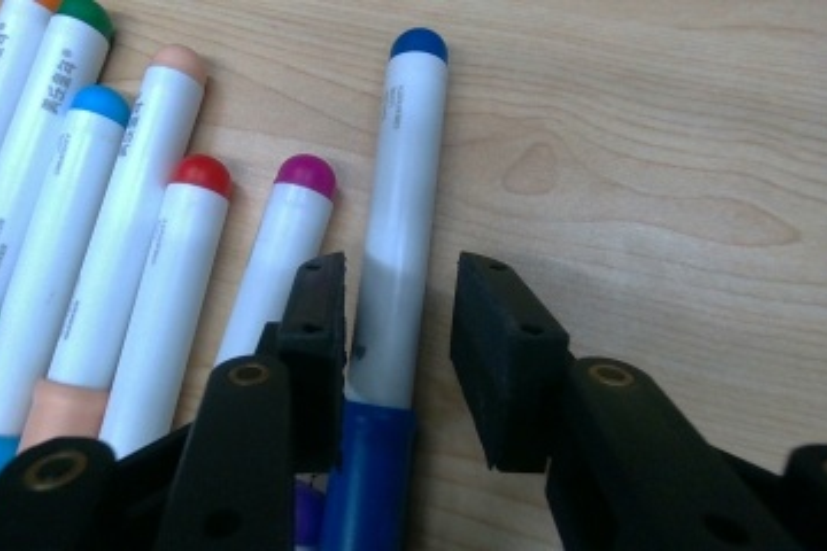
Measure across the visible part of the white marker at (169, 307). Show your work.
True span: about 1.4 cm
Edges: (135, 299), (197, 315)
Span in pixels = sqrt((197 - 135)^2 + (315 - 299)^2) = 64 px
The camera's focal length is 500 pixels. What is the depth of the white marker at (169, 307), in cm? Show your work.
Depth = focal length * true span / span in pixels = 500 * 1.4 / 64 = 10.9 cm
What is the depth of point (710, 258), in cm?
11.1
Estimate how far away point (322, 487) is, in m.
0.106
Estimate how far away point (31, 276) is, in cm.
11.9
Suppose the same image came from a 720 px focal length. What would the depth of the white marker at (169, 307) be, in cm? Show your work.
Depth = focal length * true span / span in pixels = 720 * 1.4 / 64 = 15.7 cm
